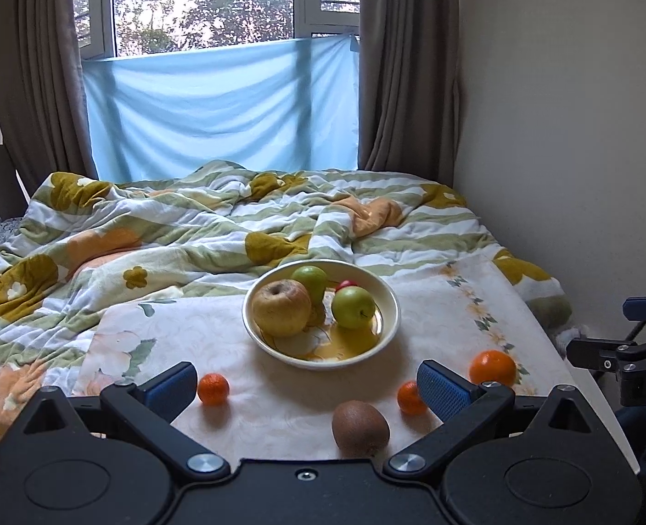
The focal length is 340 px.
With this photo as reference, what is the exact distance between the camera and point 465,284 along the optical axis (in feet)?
1.71

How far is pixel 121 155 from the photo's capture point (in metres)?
1.41

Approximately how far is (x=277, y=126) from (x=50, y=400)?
159.4 cm

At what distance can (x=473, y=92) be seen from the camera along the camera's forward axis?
1186 millimetres

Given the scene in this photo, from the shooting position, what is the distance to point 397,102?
1.35 metres

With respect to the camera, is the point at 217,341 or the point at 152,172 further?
the point at 152,172

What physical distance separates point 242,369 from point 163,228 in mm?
719

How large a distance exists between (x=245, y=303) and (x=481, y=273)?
382mm

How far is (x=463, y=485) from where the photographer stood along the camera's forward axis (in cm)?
5.0

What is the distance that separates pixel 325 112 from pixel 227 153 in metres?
0.50

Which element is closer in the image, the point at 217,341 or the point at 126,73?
the point at 217,341

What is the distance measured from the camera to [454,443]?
0.214 feet

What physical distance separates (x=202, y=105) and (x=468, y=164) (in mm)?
1200

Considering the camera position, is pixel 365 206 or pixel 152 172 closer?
pixel 365 206

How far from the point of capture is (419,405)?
0.32m

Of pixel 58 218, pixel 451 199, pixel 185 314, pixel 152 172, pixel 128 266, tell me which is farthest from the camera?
pixel 152 172

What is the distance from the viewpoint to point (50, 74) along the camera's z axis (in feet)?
3.04

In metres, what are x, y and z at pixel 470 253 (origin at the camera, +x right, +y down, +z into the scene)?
(0.432, -0.032, 0.939)

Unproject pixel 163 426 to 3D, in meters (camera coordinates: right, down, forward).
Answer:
(-0.038, 0.039, 0.068)

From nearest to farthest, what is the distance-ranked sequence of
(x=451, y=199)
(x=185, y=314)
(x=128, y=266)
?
1. (x=185, y=314)
2. (x=128, y=266)
3. (x=451, y=199)

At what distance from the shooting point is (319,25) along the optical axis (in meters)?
1.27

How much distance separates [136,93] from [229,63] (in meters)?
0.45

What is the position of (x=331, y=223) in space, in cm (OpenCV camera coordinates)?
(2.3, -10.7, 93.1)
